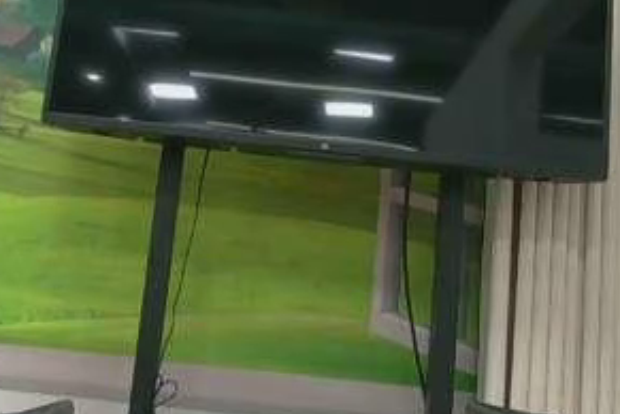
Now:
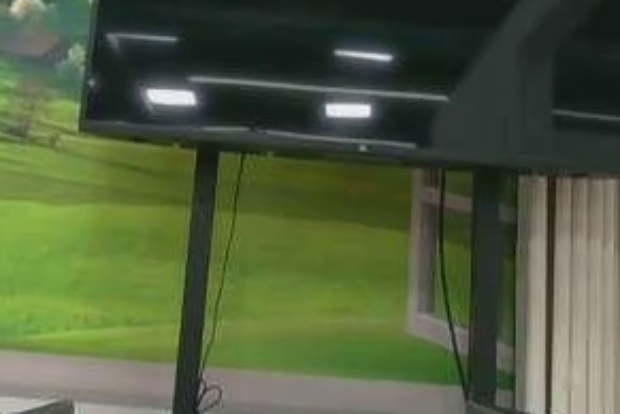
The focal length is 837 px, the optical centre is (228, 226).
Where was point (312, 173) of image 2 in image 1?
[279, 170]
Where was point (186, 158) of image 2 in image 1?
[151, 153]
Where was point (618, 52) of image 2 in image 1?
[585, 55]
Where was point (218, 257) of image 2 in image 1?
[183, 251]
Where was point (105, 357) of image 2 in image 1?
[67, 348]
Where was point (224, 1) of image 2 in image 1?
out of view
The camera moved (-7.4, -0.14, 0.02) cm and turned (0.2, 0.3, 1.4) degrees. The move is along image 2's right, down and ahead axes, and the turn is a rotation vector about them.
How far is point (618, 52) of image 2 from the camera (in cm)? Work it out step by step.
In image 1: (585, 55)
Lens distortion: small
With the camera's turn undone = (585, 55) rotated by (-0.2, -0.3, -1.4) degrees = (575, 50)
Disparity in x = 575 - 618 = -43 px
Pixels from centre = 575 - 228 = 347 px
Depth = (focal length × move right - pixels from centre × move ahead) / disparity = (837 × (-7.4) - 347 × 0.02) / (-43) = (-6193.8 - 6.94) / (-43) = -6200.74 / (-43) = 144.2 cm
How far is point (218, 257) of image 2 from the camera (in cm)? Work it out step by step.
In image 1: (183, 251)
Lens distortion: small
With the camera's turn undone = (183, 251) rotated by (-0.2, -0.3, -1.4) degrees = (179, 255)
Disparity in x = 179 - 218 = -39 px
Pixels from centre = 179 - 228 = -49 px
Depth = (focal length × move right - pixels from centre × move ahead) / disparity = (837 × (-7.4) - (-49) × 0.02) / (-39) = (-6193.8 - (-0.98)) / (-39) = -6192.82 / (-39) = 158.8 cm
